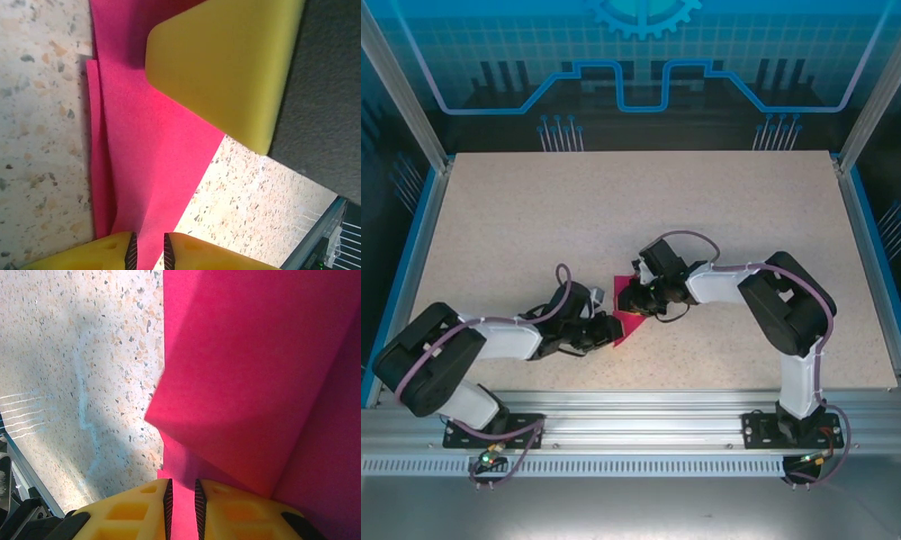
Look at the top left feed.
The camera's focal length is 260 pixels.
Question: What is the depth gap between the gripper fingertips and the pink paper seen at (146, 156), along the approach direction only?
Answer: 1.4 cm.

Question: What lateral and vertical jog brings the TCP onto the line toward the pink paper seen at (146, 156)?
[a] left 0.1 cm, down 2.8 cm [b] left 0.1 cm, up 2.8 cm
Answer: [b] left 0.1 cm, up 2.8 cm

